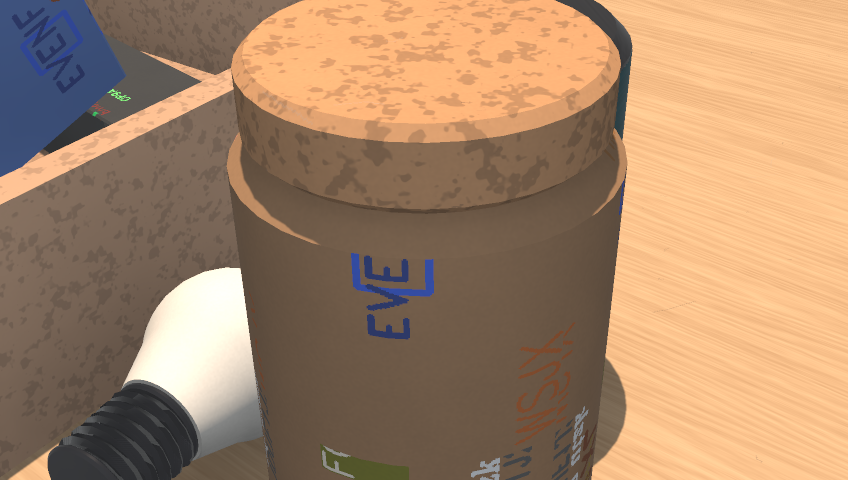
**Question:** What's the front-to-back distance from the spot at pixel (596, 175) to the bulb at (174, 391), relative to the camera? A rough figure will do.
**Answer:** 81 mm

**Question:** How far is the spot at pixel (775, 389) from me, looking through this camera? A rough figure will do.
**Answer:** 295 mm

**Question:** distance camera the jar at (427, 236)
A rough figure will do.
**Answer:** 150 mm

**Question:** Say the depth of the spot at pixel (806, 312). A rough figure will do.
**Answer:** 325 mm

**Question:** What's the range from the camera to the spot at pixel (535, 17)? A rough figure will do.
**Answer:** 176 mm

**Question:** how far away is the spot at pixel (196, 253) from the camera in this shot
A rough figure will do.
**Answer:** 305 mm

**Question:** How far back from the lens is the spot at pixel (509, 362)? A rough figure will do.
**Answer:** 163 mm

